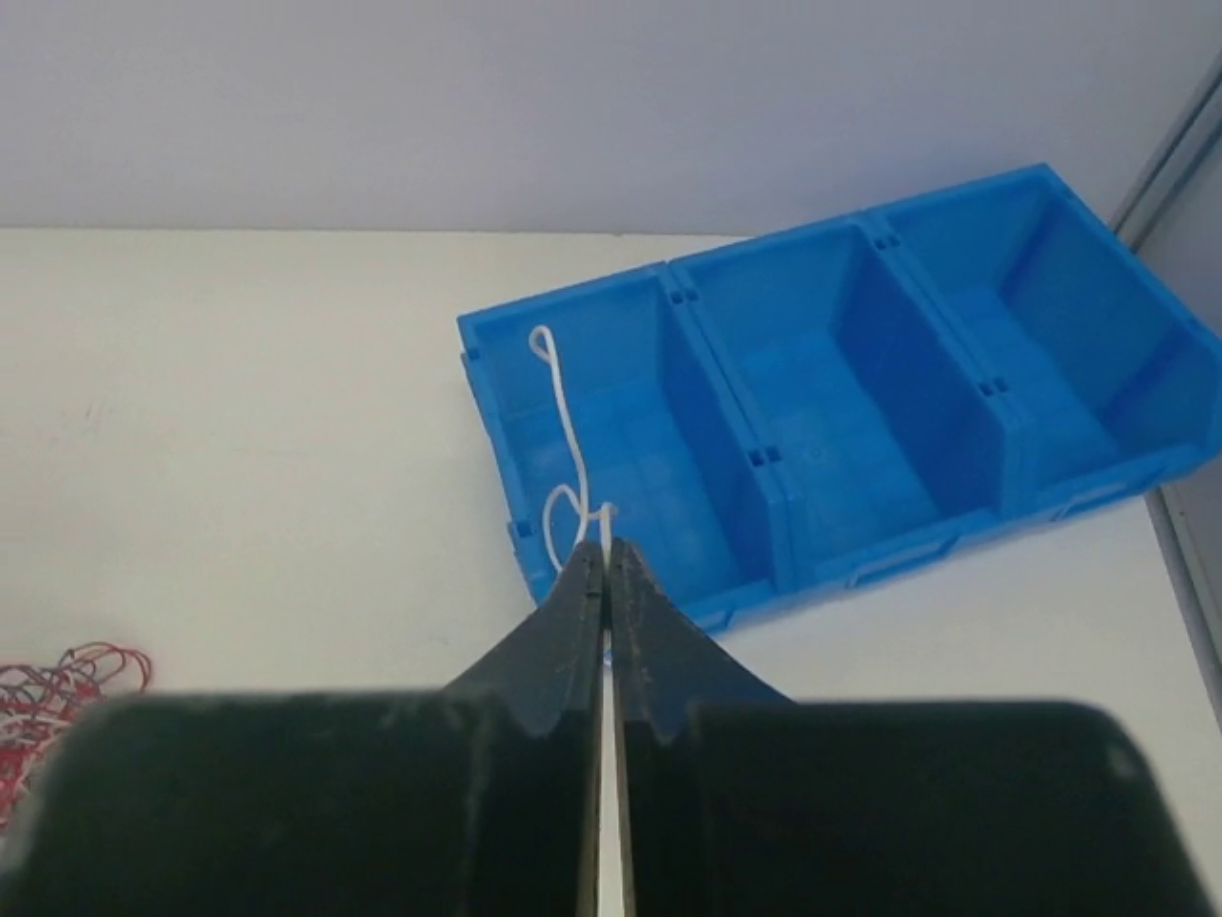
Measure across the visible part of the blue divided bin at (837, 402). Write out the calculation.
True size ≈ 44.9 cm
Opposite edges: (507, 494), (1186, 313)
Size in the image = √((1186 - 507)² + (494 - 313)²) = 703 px
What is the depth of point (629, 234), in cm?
70.1
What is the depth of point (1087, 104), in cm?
55.5
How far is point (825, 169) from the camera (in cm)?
62.2
